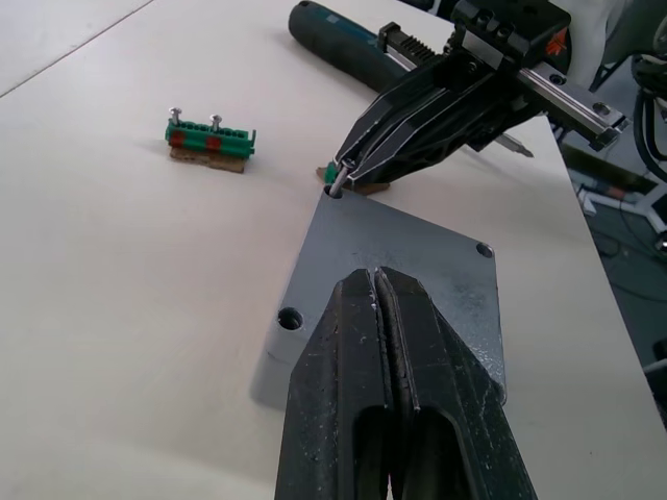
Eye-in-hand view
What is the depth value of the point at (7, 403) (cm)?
13.3 centimetres
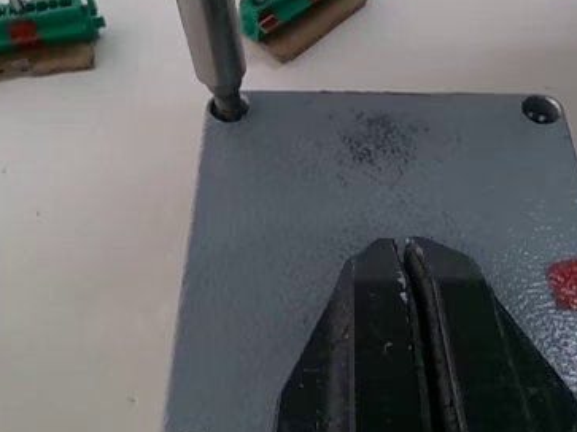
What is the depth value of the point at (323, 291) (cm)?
10.0 centimetres
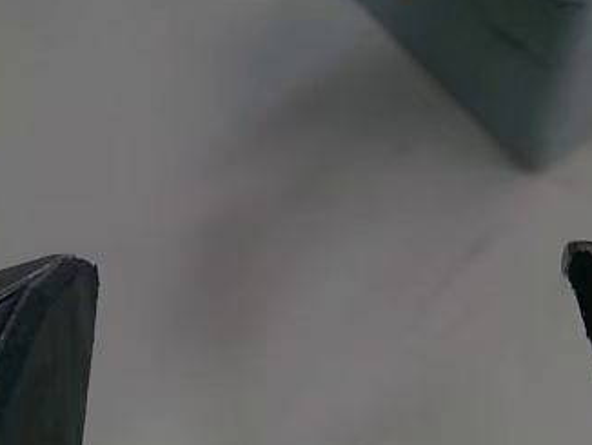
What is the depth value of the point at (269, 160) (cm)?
15.5 centimetres
